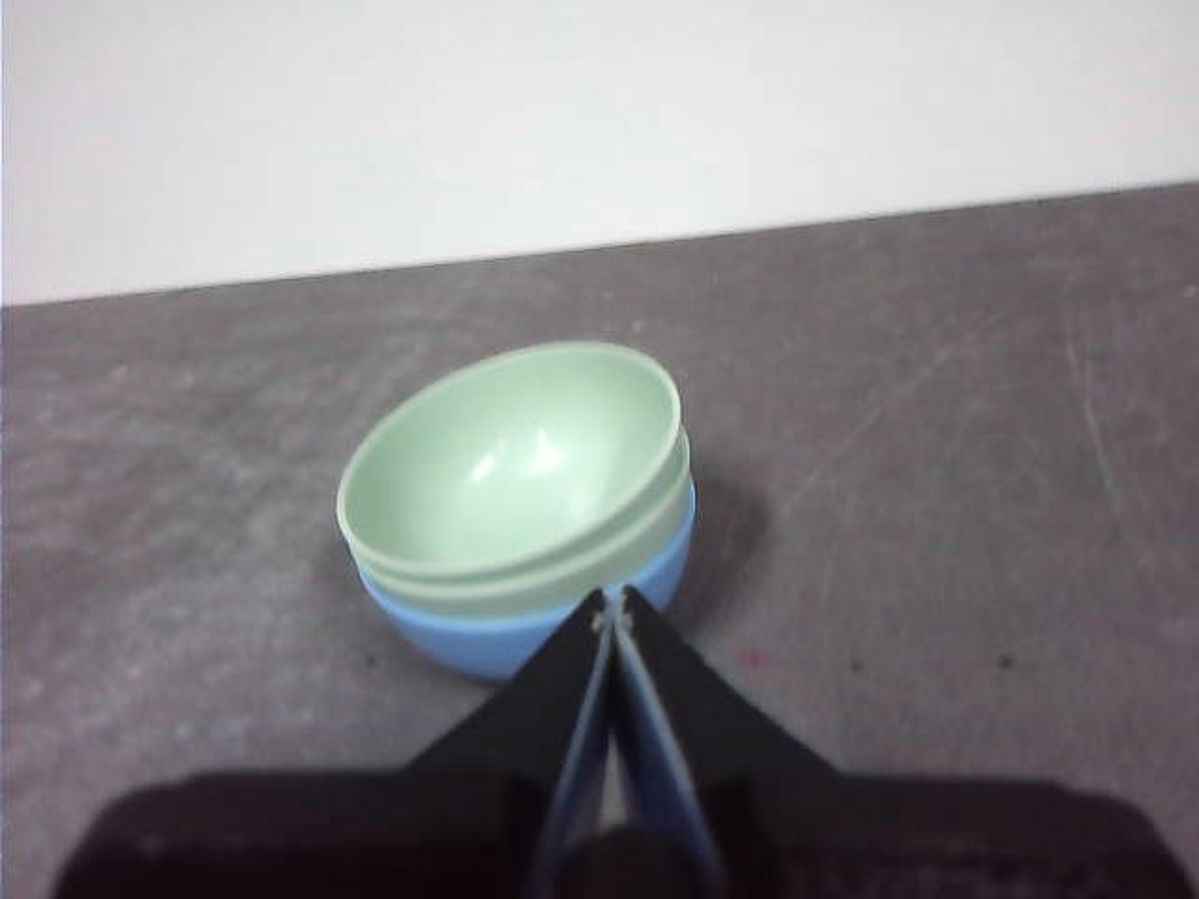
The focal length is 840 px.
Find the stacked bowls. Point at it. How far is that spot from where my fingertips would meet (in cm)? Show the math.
Where the fingertips would meet: pixel (613, 609), depth ≈ 13.4 cm
Stacked bowls: pixel (516, 508), depth ≈ 39.3 cm
Ahead = object depth - fingertip depth = 39.3 - 13.4 = 25.9 cm
Right of the fingertips ≈ -4.6 cm
Down from the fingertips ≈ 0.3 cm
Total distance = √(ahead² + right² + down²) = √(25.9² + (-4.6)² + 0.3²) = 26.3 cm
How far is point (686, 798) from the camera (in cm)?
7.9
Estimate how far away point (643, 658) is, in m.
0.104
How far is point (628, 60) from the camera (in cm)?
68.7
